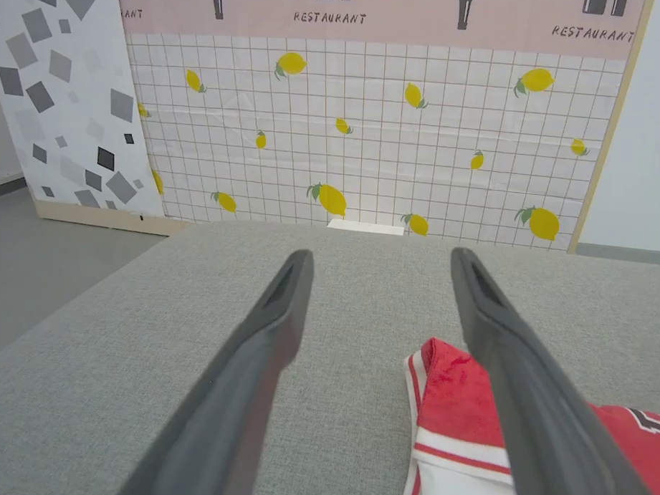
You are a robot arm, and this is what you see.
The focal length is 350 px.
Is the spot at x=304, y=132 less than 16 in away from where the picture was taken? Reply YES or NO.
NO
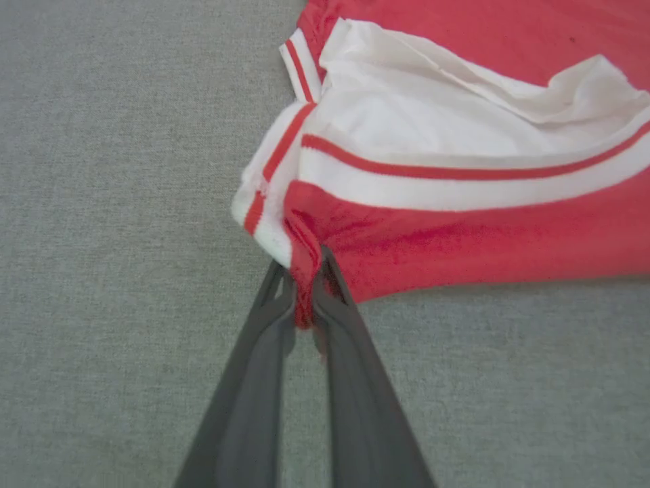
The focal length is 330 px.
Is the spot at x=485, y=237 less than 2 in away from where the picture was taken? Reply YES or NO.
NO
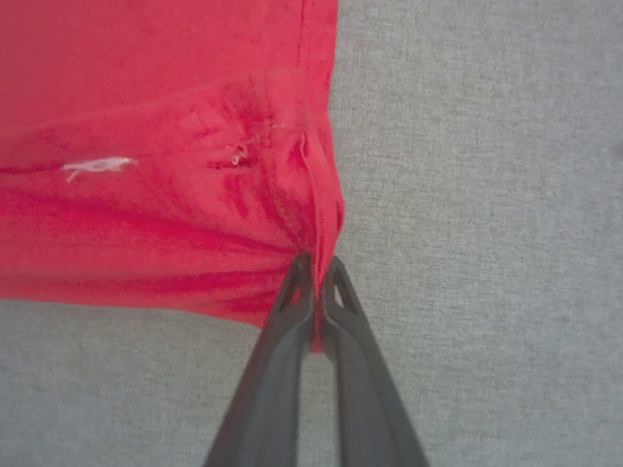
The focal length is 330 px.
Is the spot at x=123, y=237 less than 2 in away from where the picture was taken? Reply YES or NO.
NO
